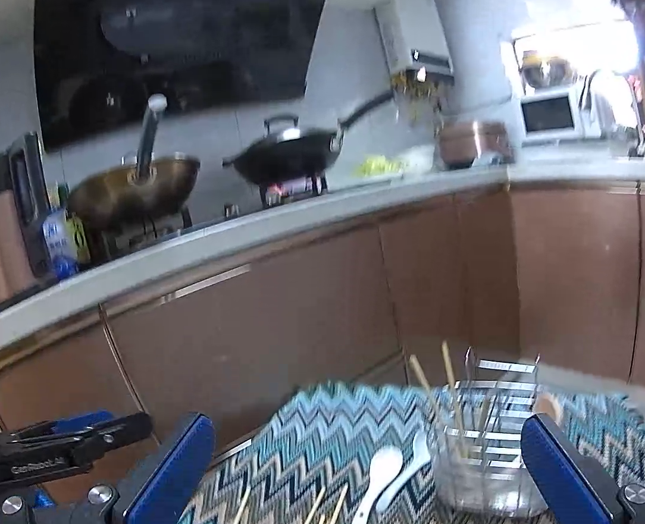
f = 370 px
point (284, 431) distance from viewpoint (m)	0.566
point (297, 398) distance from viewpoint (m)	0.663
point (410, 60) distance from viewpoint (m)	1.421
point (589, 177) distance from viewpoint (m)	0.847
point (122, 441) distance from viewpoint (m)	0.183
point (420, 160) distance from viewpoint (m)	1.392
